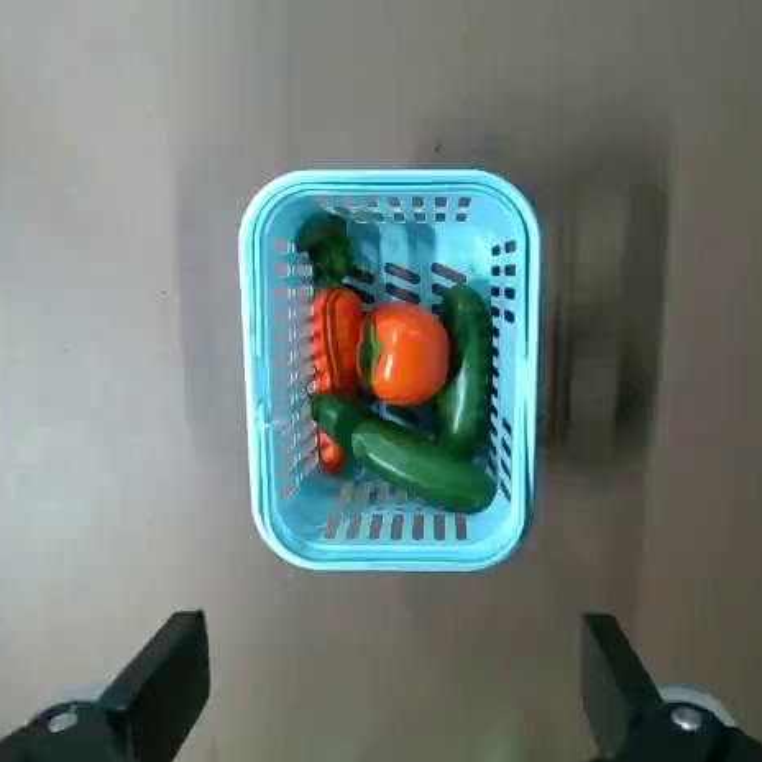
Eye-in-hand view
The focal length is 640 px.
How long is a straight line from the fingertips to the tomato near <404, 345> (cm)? 35.0 centimetres
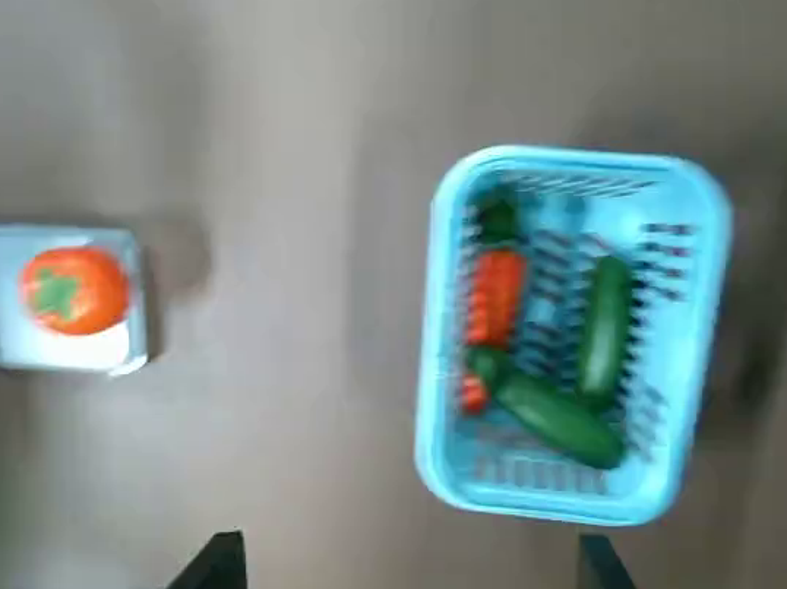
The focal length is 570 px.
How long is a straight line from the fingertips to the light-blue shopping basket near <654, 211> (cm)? 41.8 centimetres
